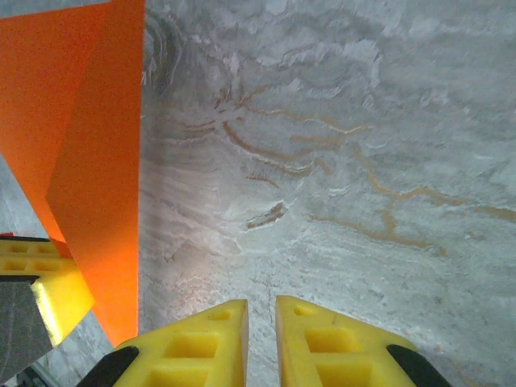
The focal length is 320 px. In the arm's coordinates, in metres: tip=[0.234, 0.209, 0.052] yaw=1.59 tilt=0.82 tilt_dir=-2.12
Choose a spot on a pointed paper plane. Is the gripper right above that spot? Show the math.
Pointed paper plane: at (70, 64)
Spot straight below the gripper: (327, 281)
Gap right in the picture ≈ -0.089 m
Gap up in the picture ≈ 0.092 m
Picture right, in the arm's axes = (cos(yaw), sin(yaw)) = (cos(1.59), sin(1.59)) = (-0.019, 1.000)
Picture up, in the arm's axes = (-sin(yaw), cos(yaw)) = (-1.000, -0.019)
Move = gap right × picture right + gap up × picture up = -0.089 × (-0.019, 1.000) + 0.092 × (-1.000, -0.019) = (-0.090, -0.091) m
Goal = tip + move = (0.234, 0.209) + (-0.090, -0.091) = (0.144, 0.118) m
Distance to move = √((-0.090)² + (-0.091)²) = 0.128 m
Lined up (within 0.02 m)? 0.128 ≥ 0.02, so no
